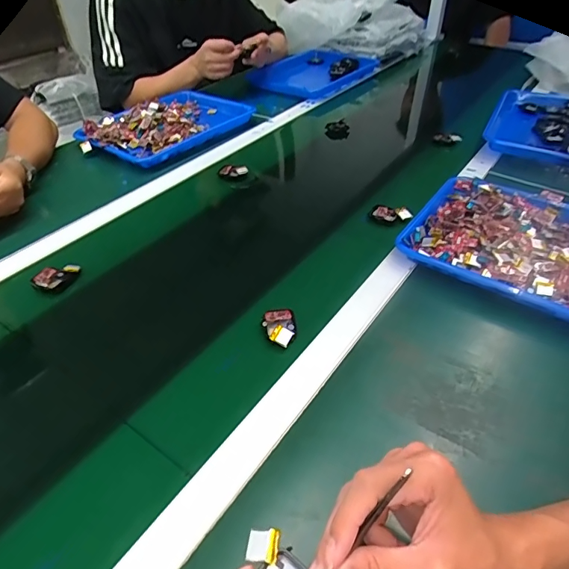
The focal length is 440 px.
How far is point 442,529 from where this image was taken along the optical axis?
10.19 inches

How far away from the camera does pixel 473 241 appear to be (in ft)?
1.885

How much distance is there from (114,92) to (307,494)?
3.649 ft

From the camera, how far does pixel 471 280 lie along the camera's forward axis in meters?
0.548

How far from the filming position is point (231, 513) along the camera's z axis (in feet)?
1.157

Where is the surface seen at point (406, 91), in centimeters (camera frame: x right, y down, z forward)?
(45.0, -71.2, 161.1)

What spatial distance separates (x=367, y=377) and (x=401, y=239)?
0.705 ft

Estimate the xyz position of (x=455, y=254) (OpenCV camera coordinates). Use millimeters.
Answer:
(223, -39, 569)

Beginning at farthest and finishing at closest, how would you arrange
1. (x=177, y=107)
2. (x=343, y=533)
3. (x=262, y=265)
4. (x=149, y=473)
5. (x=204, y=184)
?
(x=262, y=265) → (x=204, y=184) → (x=177, y=107) → (x=149, y=473) → (x=343, y=533)

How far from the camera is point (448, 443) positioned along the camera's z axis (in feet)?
1.317

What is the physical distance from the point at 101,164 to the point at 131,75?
0.387m

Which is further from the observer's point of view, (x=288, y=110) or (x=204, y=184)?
(x=204, y=184)

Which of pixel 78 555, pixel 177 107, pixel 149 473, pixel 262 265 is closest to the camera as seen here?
pixel 78 555

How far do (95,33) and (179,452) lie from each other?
1090 millimetres

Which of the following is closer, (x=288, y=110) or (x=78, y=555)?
(x=78, y=555)

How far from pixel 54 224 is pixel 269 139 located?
5.741ft

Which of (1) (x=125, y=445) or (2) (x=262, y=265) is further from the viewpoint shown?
(2) (x=262, y=265)

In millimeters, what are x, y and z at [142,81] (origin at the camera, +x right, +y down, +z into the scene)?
(-355, -511, 1096)

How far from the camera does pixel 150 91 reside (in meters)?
1.097

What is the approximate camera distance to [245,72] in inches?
41.98

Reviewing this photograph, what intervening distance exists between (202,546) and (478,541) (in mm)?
201

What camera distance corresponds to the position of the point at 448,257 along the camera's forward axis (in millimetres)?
568

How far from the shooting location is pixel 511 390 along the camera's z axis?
17.51 inches
